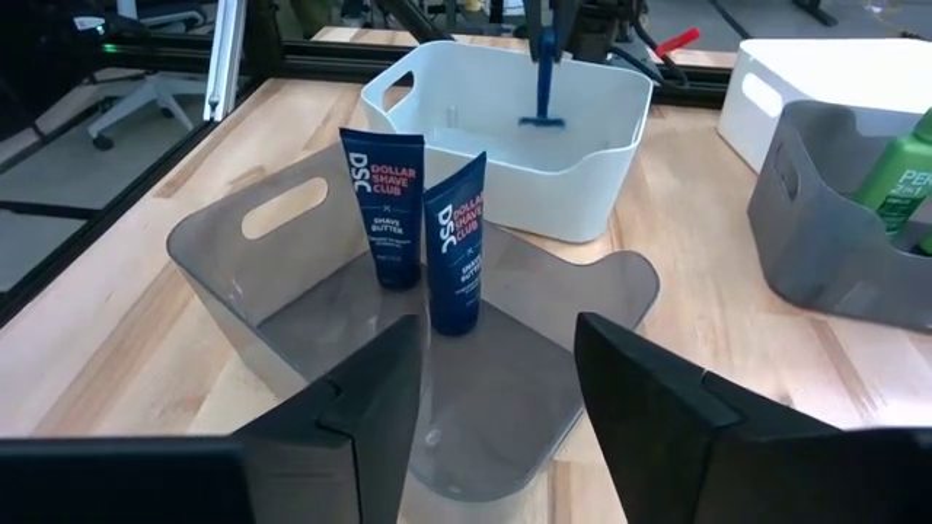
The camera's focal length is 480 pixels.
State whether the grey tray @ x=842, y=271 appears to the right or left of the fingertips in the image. Right.
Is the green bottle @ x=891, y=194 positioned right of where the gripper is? Yep.
